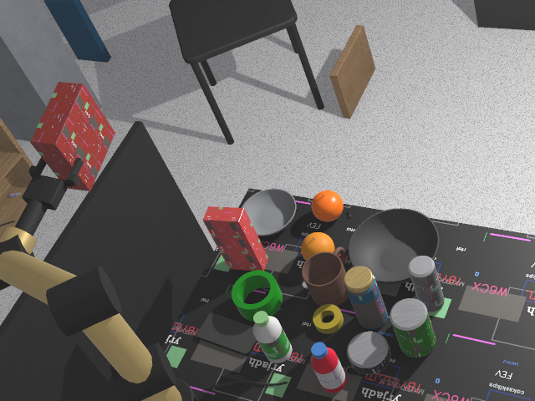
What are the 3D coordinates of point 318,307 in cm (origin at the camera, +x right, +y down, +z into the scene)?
(10.9, 23.1, 205.8)

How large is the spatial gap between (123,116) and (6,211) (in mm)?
633

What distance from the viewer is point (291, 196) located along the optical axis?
7.365ft

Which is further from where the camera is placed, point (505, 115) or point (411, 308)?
point (505, 115)

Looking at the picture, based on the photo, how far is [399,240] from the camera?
2.103m

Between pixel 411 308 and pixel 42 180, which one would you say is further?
pixel 42 180

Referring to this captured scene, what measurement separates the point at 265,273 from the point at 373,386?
1.187 feet

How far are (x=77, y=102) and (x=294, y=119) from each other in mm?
1747

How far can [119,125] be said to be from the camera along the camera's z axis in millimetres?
4027

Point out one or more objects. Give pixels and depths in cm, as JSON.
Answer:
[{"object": "can", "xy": [413, 327], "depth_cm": 182.8}, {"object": "mug", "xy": [325, 273], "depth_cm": 209.7}]

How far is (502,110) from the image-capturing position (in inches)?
135.62

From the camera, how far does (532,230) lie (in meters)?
3.072

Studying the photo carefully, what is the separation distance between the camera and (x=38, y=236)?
12.252 feet

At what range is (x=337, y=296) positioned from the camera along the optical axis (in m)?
2.023

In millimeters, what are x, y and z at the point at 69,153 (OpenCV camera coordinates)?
(-430, -103, 2069)

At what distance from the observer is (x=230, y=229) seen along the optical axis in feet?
6.770

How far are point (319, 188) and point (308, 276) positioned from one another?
142.0cm
